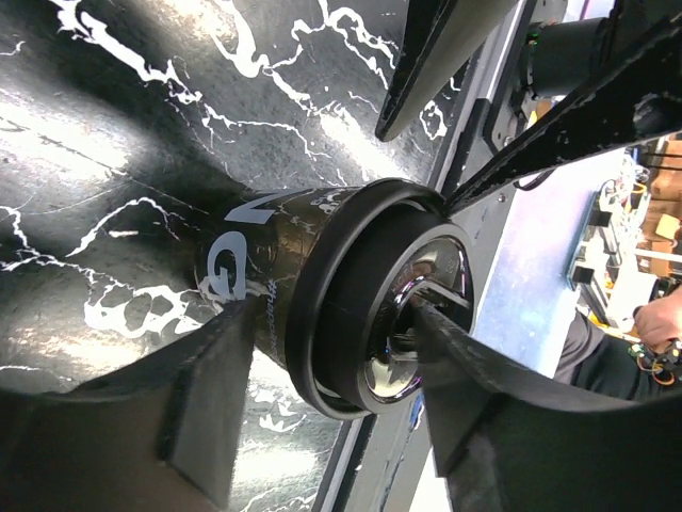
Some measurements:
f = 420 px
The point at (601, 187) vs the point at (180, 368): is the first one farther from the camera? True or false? True
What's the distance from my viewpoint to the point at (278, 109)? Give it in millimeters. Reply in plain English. From the lens, the point at (278, 109) is about 215 mm away.
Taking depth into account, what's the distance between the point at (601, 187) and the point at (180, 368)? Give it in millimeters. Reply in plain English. A straight line from the point at (601, 187) to the point at (180, 368) would be 834 mm long.
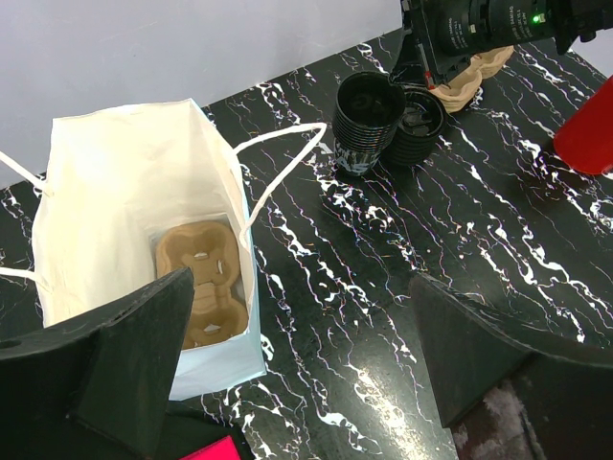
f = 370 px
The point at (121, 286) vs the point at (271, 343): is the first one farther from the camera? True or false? False
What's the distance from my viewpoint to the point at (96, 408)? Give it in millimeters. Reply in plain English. From the lens, the point at (96, 408) is about 80 mm away.
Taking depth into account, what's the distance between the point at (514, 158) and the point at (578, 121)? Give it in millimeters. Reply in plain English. A straight line from the point at (514, 158) to the point at (578, 121) would be 106 mm long.
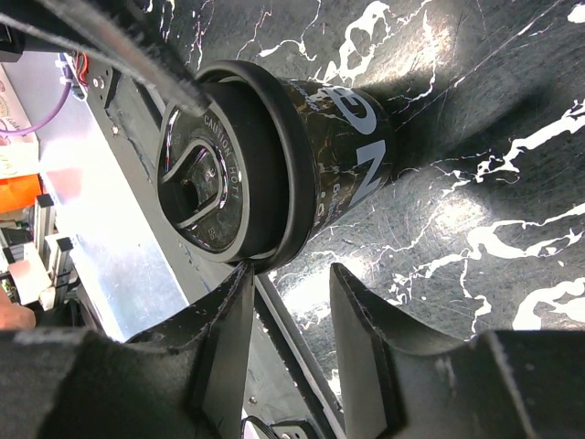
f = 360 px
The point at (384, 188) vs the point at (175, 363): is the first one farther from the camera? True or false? True
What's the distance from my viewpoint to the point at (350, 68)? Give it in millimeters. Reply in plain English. From the lens, the point at (350, 68) is about 207 mm away.
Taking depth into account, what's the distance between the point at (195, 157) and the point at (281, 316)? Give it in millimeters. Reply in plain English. A straight line from the point at (195, 157) to the point at (281, 316) would be 212 mm long.
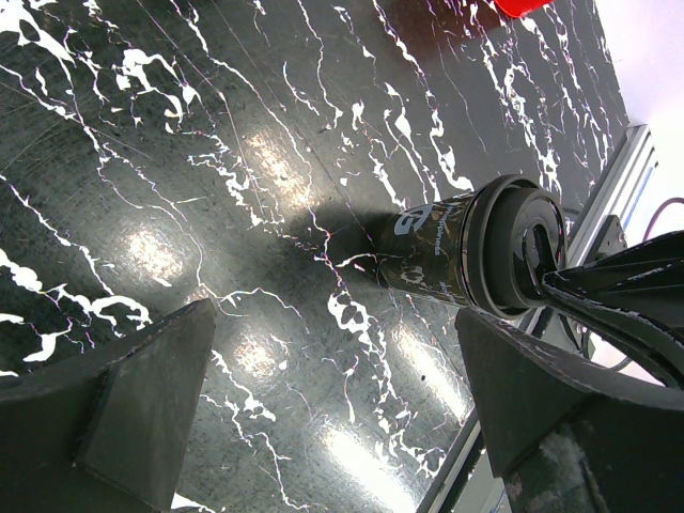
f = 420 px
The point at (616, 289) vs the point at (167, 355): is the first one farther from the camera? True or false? True
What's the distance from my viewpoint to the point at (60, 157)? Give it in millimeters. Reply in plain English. From the lens, the point at (60, 157) is about 202 mm away.
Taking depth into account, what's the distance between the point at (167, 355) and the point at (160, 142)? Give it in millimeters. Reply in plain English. A straight line from the point at (167, 355) to the point at (160, 142) would be 162 mm long.
